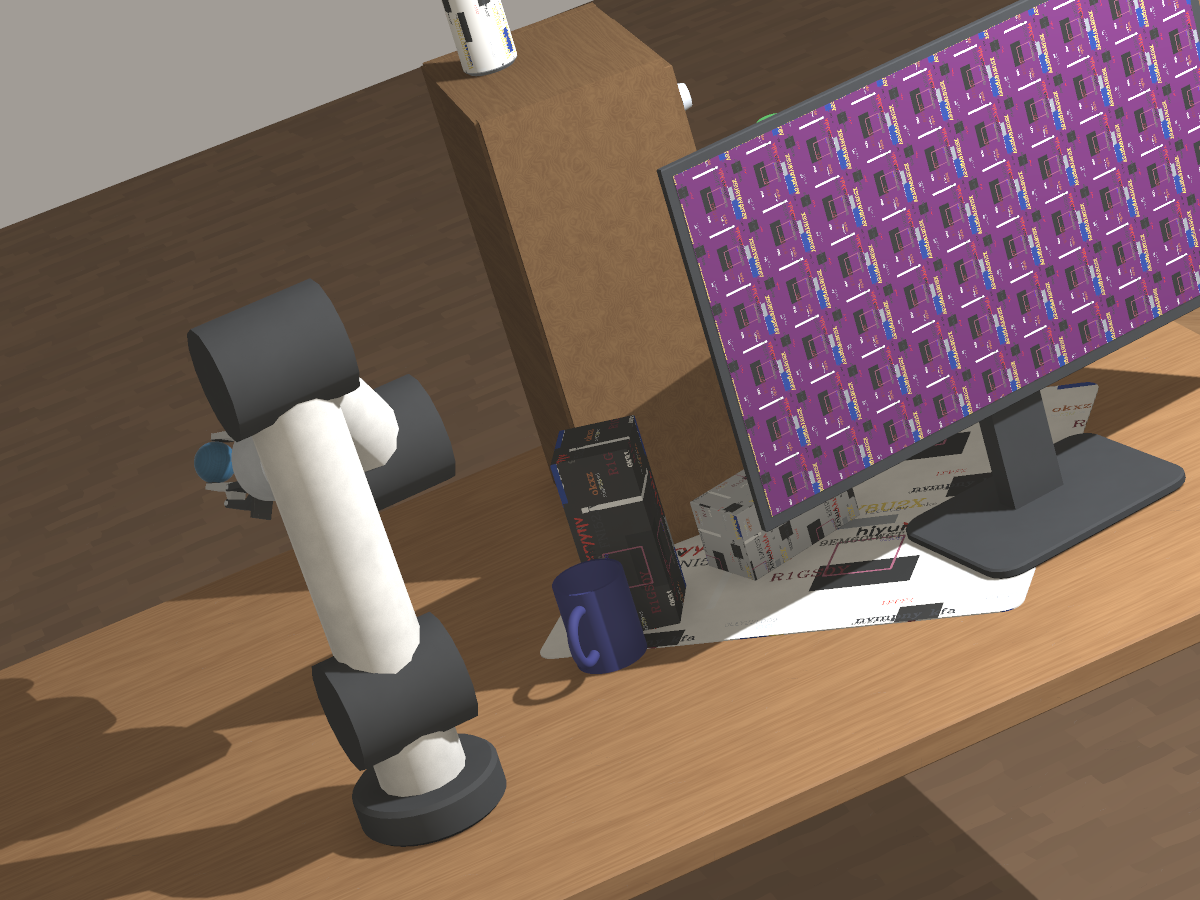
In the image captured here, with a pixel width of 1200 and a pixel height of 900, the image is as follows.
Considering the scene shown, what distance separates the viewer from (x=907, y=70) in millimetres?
2808

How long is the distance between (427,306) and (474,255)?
22.5cm

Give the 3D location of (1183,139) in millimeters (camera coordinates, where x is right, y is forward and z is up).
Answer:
(526, 2967, 280)

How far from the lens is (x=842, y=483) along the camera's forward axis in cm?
287.7

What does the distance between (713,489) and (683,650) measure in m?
0.188

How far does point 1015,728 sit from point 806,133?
157.5 centimetres

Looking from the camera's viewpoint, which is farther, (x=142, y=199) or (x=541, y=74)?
(x=142, y=199)

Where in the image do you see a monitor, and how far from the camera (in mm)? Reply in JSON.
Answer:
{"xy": [955, 267], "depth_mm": 2880}

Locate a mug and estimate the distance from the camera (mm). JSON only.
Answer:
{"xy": [599, 616], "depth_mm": 2924}

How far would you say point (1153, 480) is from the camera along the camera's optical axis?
2.964 meters

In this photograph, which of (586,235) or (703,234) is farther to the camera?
(586,235)

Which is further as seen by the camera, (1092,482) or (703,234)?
(1092,482)

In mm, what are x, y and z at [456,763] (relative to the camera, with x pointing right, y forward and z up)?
(-121, 2781, -265)

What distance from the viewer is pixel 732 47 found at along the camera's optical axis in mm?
7078

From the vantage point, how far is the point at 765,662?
9.461 feet

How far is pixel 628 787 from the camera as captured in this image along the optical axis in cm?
275.3

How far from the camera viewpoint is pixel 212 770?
9.826 feet

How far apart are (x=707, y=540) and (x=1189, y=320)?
122.1 centimetres

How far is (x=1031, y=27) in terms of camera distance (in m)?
2.859
